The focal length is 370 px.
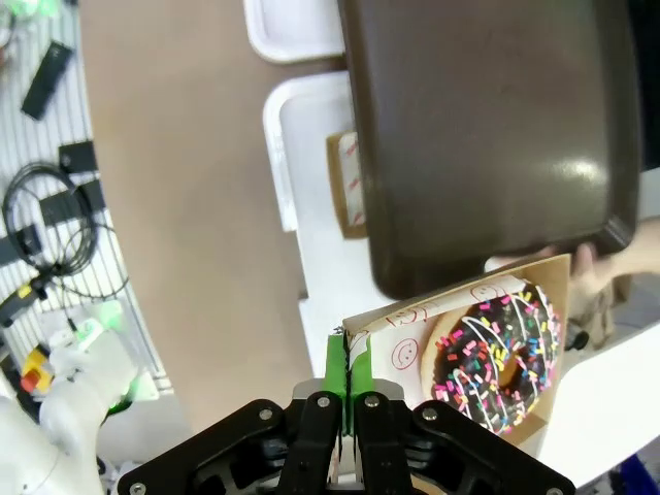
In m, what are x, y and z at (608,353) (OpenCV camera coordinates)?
(0.643, 0.224, 0.669)

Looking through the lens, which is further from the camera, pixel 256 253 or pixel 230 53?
pixel 256 253

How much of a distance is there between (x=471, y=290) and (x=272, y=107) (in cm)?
34.2

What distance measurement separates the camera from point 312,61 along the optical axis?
1.387 feet

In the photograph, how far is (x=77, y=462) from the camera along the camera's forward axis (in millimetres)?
411

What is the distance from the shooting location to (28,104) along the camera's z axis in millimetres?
493

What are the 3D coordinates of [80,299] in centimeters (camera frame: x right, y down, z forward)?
(-50.6, 8.9, 63.6)

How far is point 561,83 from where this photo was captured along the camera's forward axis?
29.4 cm

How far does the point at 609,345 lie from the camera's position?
676 mm

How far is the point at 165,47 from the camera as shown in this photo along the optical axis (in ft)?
1.31

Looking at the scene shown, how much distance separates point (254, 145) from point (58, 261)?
49.2 centimetres

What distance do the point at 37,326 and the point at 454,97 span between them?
886 mm

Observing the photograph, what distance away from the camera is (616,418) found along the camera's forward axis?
2.505 feet

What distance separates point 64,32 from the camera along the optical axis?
472 mm

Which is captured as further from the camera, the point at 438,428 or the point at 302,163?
the point at 302,163

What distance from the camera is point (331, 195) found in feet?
1.56

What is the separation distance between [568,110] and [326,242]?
338 millimetres

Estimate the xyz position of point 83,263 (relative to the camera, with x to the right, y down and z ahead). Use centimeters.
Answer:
(-47.7, 1.5, 61.0)

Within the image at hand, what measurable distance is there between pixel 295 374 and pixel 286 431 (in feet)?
1.61

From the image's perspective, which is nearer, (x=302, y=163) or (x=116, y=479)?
(x=302, y=163)

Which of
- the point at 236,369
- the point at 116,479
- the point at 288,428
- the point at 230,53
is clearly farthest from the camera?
the point at 116,479

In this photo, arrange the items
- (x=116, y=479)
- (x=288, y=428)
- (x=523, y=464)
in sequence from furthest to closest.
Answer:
(x=116, y=479), (x=288, y=428), (x=523, y=464)

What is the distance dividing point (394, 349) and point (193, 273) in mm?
403
